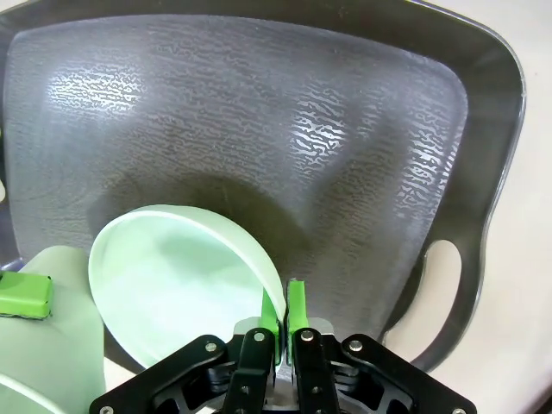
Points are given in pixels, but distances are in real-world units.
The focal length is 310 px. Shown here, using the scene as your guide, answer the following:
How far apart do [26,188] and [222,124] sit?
206mm

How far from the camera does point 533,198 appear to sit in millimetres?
134

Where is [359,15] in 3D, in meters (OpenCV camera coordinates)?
(0.036, -0.086, 0.115)

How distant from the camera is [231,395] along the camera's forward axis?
0.244ft

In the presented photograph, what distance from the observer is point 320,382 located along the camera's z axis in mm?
79

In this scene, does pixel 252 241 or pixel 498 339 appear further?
pixel 498 339

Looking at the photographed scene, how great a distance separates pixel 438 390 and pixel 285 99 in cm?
13.8

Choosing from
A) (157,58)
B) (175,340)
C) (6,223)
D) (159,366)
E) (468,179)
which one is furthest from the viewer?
(6,223)

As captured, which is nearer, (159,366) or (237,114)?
(159,366)

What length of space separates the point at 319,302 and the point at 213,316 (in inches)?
2.52

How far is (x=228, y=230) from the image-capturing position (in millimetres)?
132

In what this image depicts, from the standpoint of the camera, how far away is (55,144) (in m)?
0.192

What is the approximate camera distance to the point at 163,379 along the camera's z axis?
3.16 inches

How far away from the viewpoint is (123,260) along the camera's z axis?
15.6 cm

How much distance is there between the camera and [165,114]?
165mm

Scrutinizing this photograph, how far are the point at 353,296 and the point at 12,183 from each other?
31.0cm

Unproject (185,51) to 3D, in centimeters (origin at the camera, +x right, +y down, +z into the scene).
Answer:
(-5.0, -8.8, 15.0)

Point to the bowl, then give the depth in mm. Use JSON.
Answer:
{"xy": [181, 276], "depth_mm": 171}
